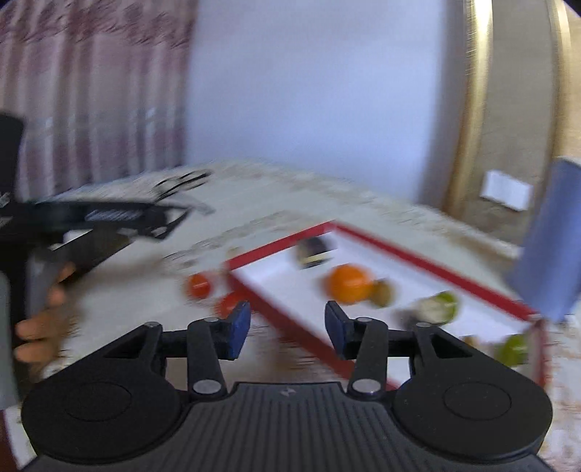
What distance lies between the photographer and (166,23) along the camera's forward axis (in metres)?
0.879

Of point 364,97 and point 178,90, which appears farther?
point 178,90

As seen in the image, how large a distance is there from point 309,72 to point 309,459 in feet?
3.654

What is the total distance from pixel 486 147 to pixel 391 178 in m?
0.373

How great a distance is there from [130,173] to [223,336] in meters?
1.299

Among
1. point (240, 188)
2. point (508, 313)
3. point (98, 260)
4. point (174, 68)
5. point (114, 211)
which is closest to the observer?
point (114, 211)

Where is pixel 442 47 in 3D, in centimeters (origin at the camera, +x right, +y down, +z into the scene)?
(54.1, -68.1, 64.6)

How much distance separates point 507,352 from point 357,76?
3.171ft

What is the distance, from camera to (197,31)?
1.011 metres

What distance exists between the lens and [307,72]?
0.905 m

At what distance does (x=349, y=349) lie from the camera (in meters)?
0.091

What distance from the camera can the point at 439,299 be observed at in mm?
233

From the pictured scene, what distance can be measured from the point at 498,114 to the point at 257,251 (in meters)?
0.865

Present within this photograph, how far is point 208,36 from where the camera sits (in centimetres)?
100.0

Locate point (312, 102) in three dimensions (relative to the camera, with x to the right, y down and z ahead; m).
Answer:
(0.095, -0.537, 0.946)

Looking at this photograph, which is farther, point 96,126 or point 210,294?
point 96,126

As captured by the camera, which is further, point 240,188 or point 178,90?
point 178,90

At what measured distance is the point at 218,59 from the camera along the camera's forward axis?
1032 mm

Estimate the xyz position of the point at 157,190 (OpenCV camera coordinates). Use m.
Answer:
(-0.272, -0.110, 0.517)

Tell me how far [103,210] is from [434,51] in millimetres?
1044

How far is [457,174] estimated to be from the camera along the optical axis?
0.715 m

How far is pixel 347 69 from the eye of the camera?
2.752ft

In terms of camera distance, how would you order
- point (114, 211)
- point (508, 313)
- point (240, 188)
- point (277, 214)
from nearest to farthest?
1. point (114, 211)
2. point (508, 313)
3. point (277, 214)
4. point (240, 188)
